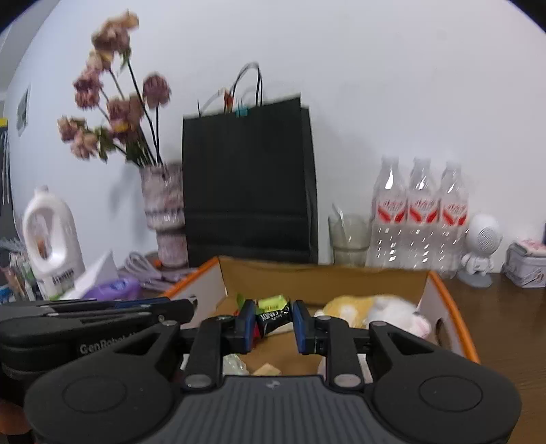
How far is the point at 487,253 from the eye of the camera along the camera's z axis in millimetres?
357

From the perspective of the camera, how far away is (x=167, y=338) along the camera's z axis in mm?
76

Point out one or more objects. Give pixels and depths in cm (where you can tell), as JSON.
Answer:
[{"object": "black candy packet", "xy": [275, 318]}, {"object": "glass", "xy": [350, 239]}, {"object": "black paper bag", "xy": [249, 184], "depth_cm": 43.5}, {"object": "white jug", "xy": [51, 239]}]

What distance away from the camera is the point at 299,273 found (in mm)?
361

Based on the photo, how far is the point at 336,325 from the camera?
9.1 centimetres

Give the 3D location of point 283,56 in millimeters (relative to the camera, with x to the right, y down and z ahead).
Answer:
(19, -404, 430)

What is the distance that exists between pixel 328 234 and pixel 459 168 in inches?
11.74

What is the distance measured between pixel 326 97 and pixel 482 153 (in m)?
0.341

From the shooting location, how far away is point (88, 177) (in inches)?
30.37

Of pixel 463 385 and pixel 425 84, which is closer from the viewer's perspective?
pixel 463 385

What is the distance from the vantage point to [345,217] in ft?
1.630

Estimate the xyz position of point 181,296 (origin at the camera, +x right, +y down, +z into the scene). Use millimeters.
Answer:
(-123, 67, 318)

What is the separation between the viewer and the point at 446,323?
21.4cm

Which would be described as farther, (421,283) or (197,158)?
(197,158)

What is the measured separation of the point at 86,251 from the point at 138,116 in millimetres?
812

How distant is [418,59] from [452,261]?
0.412m

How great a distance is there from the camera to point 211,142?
439 millimetres

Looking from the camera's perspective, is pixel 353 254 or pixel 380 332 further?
pixel 353 254
